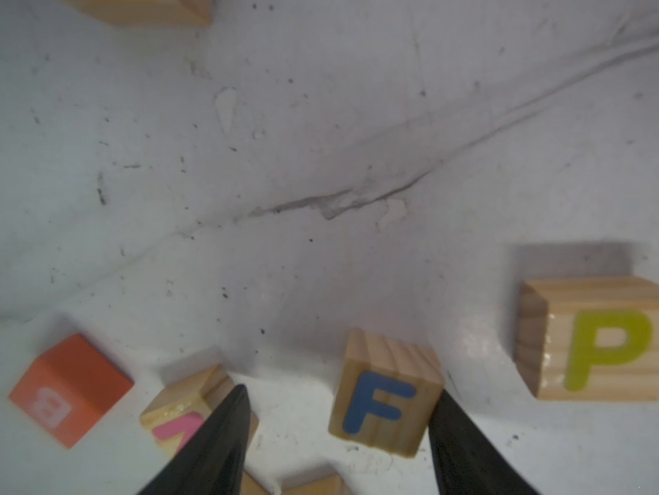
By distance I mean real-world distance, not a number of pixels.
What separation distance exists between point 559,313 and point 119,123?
134 millimetres

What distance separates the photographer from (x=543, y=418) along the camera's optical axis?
3.67 inches

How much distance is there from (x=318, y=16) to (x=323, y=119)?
23mm

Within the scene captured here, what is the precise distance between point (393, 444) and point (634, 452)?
0.282 ft

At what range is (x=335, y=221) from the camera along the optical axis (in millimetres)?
85

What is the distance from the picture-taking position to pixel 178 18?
7.1cm

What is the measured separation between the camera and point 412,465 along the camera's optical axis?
0.11m

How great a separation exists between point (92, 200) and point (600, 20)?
0.497 ft

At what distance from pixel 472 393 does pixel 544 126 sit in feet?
0.27

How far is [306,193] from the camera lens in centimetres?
8.4

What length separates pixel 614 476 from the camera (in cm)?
9.5

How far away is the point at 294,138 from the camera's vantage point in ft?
0.26

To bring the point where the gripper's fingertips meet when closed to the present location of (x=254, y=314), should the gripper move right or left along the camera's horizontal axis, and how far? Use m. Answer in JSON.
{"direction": "left", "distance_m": 0.031}

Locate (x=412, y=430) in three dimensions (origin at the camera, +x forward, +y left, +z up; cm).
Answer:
(8.4, -2.5, -5.2)

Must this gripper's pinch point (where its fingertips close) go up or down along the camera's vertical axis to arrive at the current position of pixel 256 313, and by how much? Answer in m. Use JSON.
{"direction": "up", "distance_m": 0.028}

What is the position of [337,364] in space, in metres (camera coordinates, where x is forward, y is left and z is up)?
(0.100, -0.003, -0.039)

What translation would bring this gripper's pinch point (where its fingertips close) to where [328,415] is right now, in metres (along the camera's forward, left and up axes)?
(0.012, 0.005, -0.011)

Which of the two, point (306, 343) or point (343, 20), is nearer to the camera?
point (343, 20)

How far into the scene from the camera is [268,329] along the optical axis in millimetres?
101

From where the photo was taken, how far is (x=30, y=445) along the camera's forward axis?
0.14 meters

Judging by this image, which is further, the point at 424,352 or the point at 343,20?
the point at 424,352

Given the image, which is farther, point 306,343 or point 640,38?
point 306,343

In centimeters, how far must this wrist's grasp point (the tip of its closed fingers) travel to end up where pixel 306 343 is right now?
2.2

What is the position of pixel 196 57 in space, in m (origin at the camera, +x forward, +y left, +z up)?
(0.078, 0.037, 0.050)

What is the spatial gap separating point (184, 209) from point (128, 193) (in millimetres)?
20
